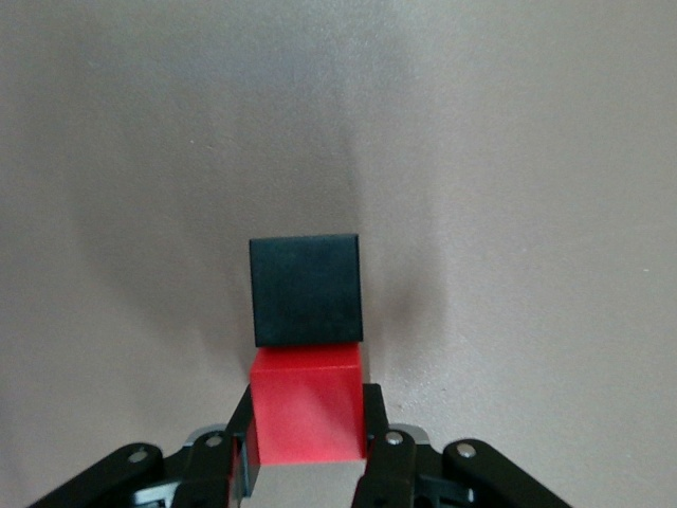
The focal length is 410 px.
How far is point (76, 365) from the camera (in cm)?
16.7
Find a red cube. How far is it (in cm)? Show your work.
Location: (307, 407)
Opposite edges: (304, 346), (310, 462)
Size in the image = √((310 - 304)² + (462 - 346)²) = 116 px
Actual size ≈ 3.6 cm
Depth = focal length × actual size / size in the image = 410 × 3.6 / 116 = 12.7 cm
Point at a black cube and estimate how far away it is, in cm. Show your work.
Location: (306, 289)
Opposite edges: (303, 237), (309, 345)
Size in the image = √((309 - 303)² + (345 - 237)²) = 108 px
Actual size ≈ 3.3 cm
Depth = focal length × actual size / size in the image = 410 × 3.3 / 108 = 12.5 cm
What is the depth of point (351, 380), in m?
0.122
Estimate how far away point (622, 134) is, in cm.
15.6
